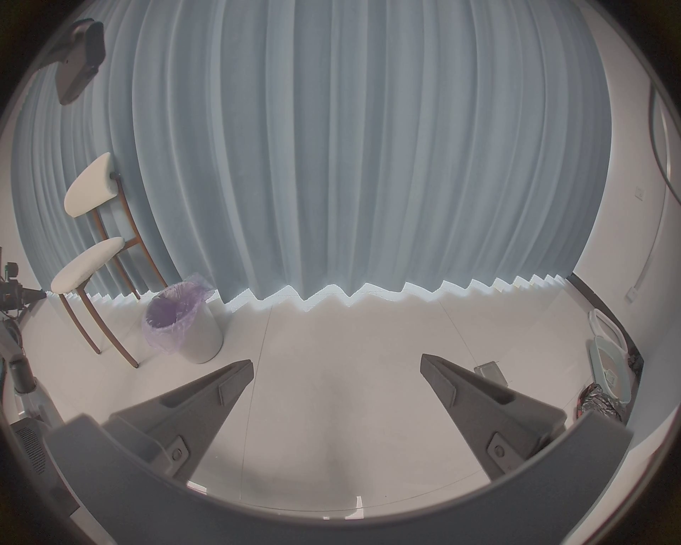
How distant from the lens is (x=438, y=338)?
2.106 ft

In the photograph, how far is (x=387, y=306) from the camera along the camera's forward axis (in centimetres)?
78.6

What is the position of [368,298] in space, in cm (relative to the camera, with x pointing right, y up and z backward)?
(13.2, -11.2, -83.2)

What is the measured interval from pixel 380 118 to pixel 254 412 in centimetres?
93.5

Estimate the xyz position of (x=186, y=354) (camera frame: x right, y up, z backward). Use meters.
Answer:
(-0.503, -0.266, -0.465)

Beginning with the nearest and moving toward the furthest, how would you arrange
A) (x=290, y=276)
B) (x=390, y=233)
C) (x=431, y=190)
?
(x=431, y=190)
(x=390, y=233)
(x=290, y=276)

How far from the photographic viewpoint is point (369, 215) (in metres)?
0.627

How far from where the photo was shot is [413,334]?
66.8 centimetres

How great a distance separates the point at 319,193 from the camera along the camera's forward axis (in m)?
0.590

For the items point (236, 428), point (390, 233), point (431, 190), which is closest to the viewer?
point (236, 428)

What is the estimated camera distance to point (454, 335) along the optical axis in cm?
64.4

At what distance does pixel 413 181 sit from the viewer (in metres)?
0.537

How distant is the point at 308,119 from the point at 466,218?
2.137ft

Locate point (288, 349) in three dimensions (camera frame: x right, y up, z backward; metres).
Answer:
(-0.182, -0.272, -0.620)

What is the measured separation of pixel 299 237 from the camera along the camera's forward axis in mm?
603

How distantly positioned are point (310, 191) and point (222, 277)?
0.510 metres

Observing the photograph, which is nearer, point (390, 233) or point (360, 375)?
point (360, 375)

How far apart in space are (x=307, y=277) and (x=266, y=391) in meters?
0.435

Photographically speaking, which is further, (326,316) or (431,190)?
(326,316)

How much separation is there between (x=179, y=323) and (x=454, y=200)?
96.8cm

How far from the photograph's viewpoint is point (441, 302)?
794 millimetres

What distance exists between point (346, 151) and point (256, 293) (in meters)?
0.645

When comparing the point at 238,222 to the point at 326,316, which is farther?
the point at 326,316
